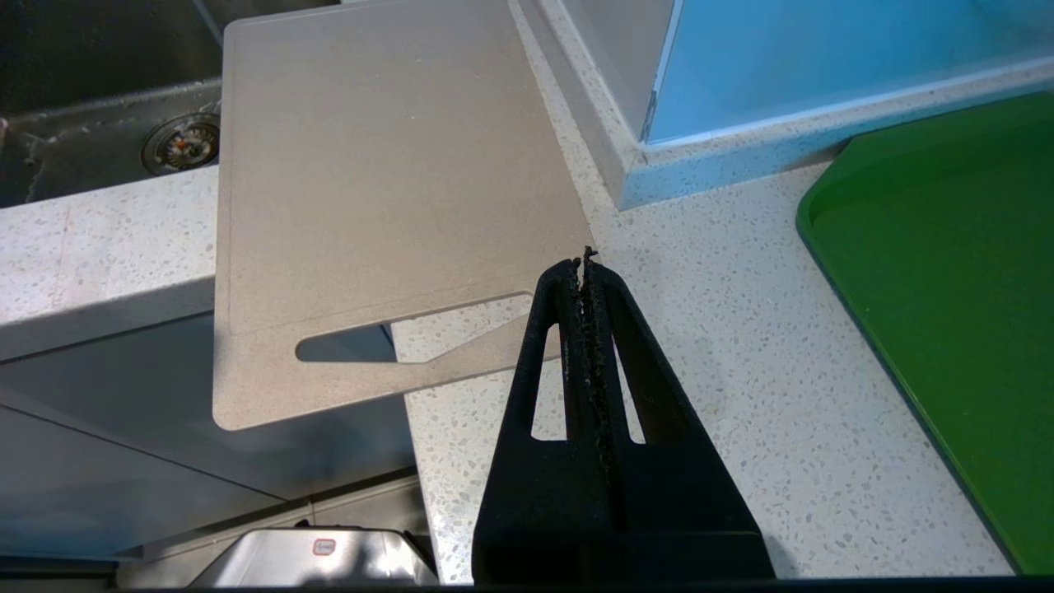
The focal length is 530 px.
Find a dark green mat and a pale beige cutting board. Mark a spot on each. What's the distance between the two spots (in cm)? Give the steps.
Dark green mat: at (955, 289), depth: about 34.8 cm
Pale beige cutting board: at (379, 181), depth: about 38.5 cm
Difference across the image: about 40.2 cm
Depth difference = 38.5 - 34.8 = 3.7 cm
Total distance = sqrt(difference across the image^2 + depth difference^2) = sqrt(40.2^2 + 3.7^2) = 40.4 cm
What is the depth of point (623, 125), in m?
0.35
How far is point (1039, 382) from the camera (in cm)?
31.6
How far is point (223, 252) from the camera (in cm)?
35.9
